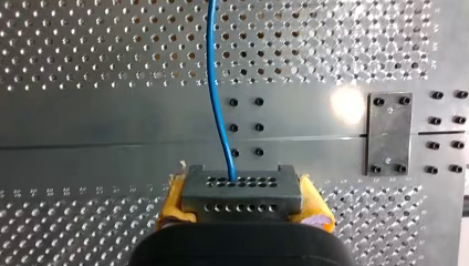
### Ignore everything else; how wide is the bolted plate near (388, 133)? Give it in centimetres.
approximately 5.0 cm

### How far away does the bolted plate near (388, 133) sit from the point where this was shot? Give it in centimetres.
approximately 39.9 cm

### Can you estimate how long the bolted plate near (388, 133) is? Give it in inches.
approximately 3.9 in

